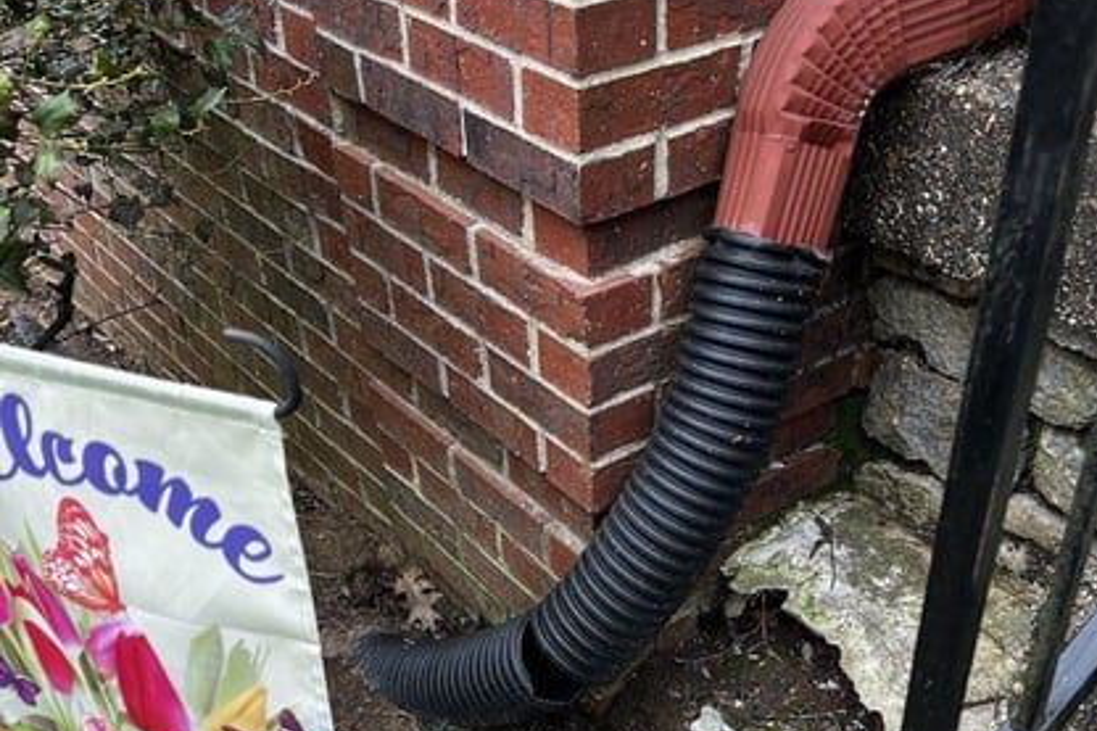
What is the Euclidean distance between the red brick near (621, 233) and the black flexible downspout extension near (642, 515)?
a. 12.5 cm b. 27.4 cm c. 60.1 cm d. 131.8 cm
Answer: b. 27.4 cm
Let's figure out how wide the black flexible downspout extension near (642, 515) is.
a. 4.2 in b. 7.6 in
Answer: a. 4.2 in
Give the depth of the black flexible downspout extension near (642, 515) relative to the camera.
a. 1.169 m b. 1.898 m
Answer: b. 1.898 m
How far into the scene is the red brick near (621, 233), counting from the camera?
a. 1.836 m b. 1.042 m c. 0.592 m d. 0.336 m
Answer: a. 1.836 m
